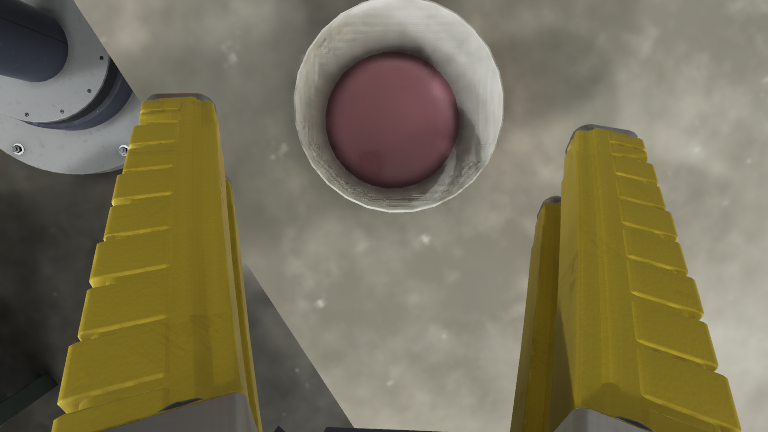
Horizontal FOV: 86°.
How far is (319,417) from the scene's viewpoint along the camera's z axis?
3.717 ft

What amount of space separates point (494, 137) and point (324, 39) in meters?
0.075

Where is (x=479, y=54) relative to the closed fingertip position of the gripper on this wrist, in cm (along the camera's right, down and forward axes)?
(3.4, -4.5, 1.4)

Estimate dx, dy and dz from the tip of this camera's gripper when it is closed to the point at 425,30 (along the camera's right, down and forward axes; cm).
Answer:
(1.4, -6.0, 2.7)

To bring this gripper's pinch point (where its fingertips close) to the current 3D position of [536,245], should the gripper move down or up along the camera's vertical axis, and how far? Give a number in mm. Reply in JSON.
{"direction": "down", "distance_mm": 28}

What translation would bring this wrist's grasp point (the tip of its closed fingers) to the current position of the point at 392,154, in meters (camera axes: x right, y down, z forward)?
(0.001, -0.013, 0.063)

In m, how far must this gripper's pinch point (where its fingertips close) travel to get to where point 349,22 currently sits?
0.060

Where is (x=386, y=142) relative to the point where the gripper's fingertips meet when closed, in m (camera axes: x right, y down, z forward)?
(-0.002, -0.019, 0.062)

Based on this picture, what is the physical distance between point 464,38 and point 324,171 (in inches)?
2.97

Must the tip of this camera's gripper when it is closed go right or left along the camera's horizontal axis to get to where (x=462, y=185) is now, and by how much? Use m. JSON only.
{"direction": "right", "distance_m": 0.027}

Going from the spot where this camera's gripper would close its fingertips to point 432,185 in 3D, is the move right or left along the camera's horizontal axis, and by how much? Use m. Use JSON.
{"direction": "right", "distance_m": 0.019}

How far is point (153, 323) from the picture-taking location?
0.067 metres

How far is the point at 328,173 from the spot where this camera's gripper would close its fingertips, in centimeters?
3.2

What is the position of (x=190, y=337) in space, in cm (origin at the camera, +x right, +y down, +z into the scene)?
(-3.1, 1.9, 6.5)

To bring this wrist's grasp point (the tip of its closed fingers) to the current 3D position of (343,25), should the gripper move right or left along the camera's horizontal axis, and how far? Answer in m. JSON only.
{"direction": "left", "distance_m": 0.018}

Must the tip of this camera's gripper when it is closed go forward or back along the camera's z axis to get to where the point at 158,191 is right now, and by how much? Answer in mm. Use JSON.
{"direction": "back", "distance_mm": 56}

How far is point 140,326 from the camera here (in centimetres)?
6.6

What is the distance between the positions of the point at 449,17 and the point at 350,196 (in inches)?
3.02

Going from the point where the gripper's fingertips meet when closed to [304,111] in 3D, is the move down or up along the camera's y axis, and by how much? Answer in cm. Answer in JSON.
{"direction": "up", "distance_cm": 2.4}

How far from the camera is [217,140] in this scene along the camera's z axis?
0.111m
